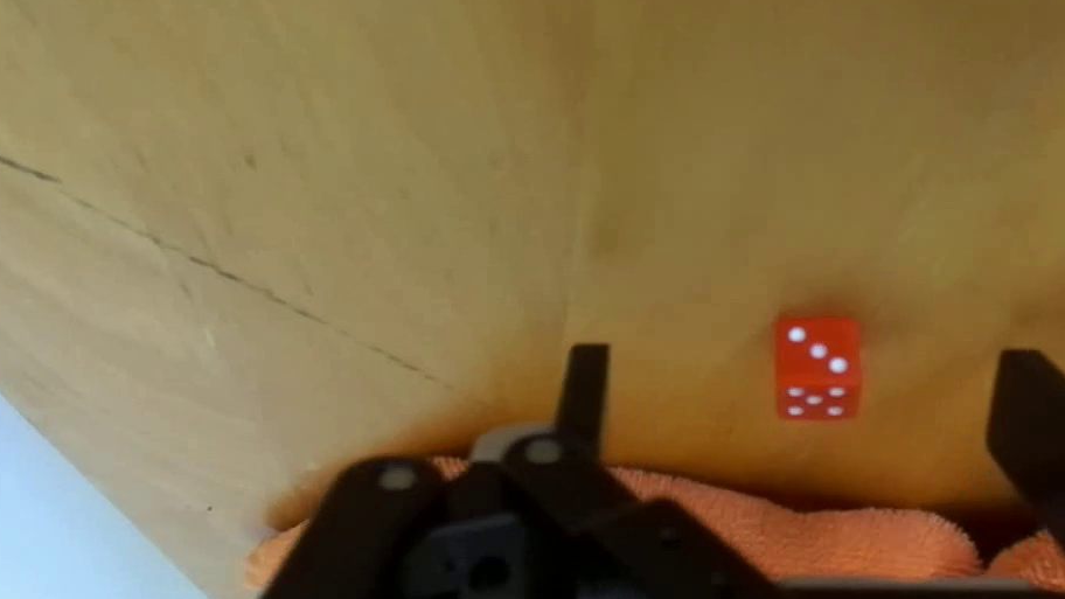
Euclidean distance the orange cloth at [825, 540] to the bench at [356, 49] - 6 inches
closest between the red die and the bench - the bench
